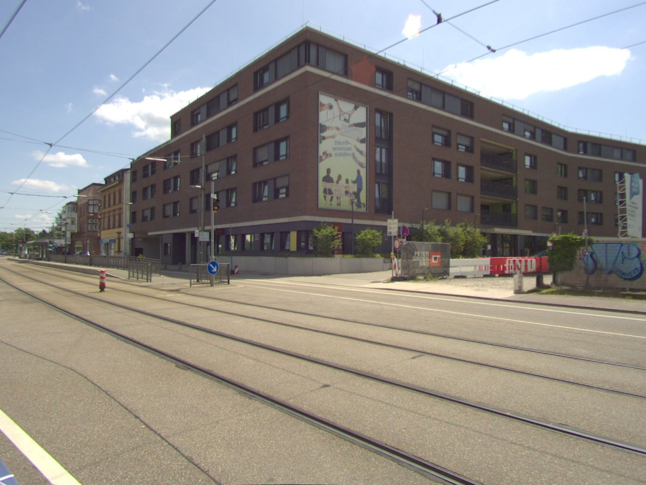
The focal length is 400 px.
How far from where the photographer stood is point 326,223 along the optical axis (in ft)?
93.1

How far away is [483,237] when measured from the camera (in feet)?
124

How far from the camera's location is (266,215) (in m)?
32.0

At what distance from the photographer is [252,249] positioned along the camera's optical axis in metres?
33.4

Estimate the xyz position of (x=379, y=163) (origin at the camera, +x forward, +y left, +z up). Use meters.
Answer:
(33.86, -4.65, 6.35)

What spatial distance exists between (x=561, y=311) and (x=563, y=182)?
50290mm

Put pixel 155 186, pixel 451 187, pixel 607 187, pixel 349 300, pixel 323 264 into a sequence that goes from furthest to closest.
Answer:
pixel 607 187, pixel 155 186, pixel 451 187, pixel 323 264, pixel 349 300

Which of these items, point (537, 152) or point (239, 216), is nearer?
point (239, 216)

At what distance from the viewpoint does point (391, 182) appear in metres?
34.2

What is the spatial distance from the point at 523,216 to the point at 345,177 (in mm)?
26661

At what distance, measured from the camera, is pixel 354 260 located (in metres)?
28.7

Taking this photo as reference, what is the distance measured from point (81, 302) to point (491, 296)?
45.0 feet

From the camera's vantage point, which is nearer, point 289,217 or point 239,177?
point 289,217

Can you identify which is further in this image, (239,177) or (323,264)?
(239,177)

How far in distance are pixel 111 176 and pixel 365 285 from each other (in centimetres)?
6063

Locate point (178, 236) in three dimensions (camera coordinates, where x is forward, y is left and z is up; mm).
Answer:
(46569, 17157, 690)

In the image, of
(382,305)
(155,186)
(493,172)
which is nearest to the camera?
(382,305)

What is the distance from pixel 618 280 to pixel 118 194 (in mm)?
64356

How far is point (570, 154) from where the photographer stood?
55.4 metres

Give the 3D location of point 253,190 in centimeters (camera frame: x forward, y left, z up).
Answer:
(3355, 591, 429)

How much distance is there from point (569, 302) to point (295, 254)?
1871 cm

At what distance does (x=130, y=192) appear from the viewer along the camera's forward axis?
57.4 metres

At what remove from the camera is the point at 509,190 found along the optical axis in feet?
151
